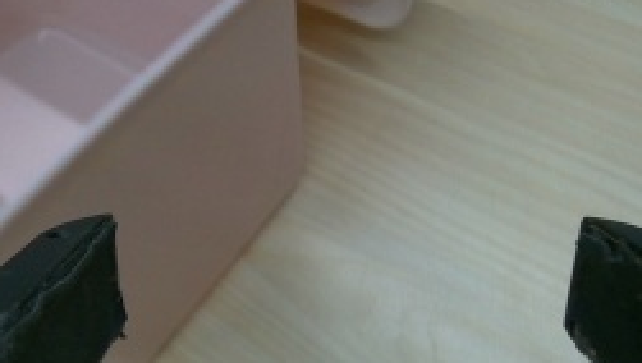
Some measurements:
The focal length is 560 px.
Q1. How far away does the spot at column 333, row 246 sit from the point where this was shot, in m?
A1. 0.253 m

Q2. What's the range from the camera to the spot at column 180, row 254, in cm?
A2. 20.1 cm

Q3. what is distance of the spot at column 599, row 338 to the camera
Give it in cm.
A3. 8.8 cm

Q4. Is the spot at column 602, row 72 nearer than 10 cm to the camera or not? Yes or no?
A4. No

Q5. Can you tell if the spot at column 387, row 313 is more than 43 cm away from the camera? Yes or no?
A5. No

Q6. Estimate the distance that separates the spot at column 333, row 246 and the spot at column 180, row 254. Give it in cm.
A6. 7.7 cm

